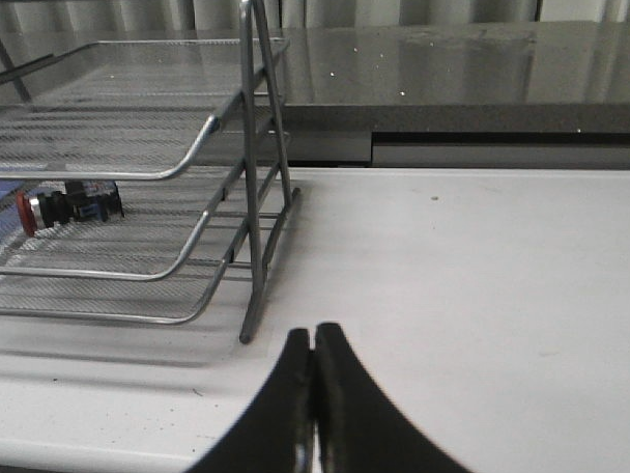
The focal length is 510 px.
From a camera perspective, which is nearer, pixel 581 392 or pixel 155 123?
pixel 581 392

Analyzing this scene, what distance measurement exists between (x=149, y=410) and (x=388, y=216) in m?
0.339

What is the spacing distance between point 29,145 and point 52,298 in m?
0.143

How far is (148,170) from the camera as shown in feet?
1.173

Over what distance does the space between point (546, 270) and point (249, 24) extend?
1.166 ft

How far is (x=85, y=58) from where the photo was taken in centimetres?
60.1

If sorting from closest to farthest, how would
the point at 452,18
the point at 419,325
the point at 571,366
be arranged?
1. the point at 571,366
2. the point at 419,325
3. the point at 452,18

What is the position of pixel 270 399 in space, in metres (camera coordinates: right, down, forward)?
(-0.007, 0.026, 0.082)

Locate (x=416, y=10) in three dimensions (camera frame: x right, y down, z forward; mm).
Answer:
(255, -570, 1290)

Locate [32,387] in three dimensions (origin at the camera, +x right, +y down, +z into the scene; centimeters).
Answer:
(-22.0, 11.7, 40.2)

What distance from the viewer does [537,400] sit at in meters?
0.372

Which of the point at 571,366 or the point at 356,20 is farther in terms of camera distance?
the point at 356,20

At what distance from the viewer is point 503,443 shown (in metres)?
0.344

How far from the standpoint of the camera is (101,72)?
615 mm

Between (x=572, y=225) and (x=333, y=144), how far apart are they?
317mm

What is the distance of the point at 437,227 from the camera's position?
576mm

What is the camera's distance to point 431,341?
426 millimetres

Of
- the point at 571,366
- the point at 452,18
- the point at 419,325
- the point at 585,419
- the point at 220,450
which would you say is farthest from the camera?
the point at 452,18

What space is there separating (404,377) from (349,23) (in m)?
1.124

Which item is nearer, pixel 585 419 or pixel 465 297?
pixel 585 419

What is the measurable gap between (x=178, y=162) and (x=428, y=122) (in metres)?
0.410

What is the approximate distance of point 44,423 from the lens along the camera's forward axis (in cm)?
37.2

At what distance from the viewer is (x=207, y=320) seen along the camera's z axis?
0.459 metres
